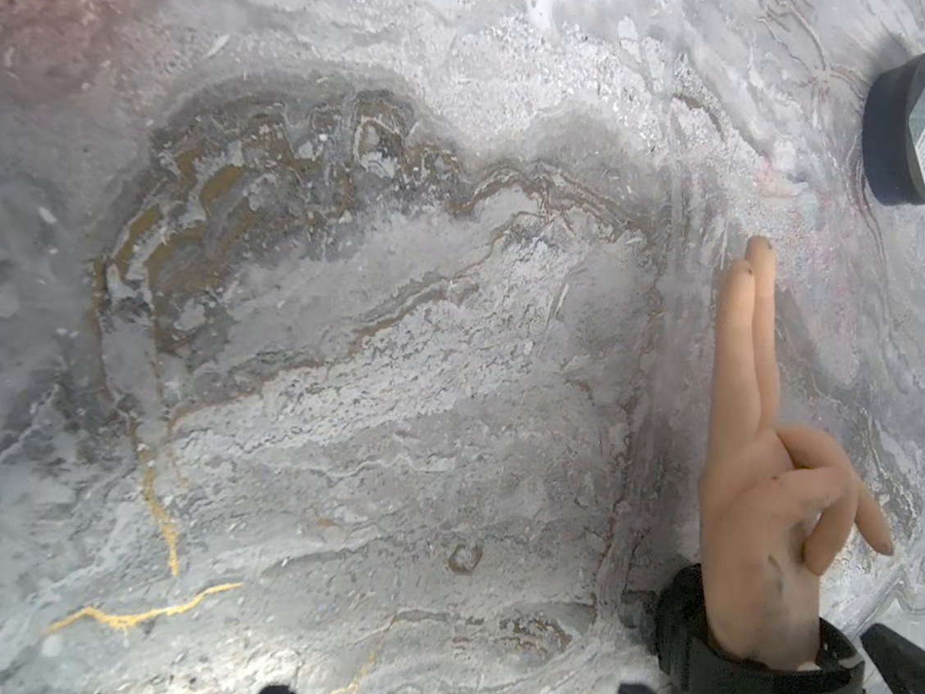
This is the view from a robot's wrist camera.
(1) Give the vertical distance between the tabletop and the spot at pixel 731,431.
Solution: 2.8 cm
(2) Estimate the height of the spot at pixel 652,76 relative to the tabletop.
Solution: 0.0 cm
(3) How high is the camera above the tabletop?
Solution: 16.6 cm
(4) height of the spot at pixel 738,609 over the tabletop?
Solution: 3.8 cm
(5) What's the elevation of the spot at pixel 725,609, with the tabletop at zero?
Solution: 3.4 cm
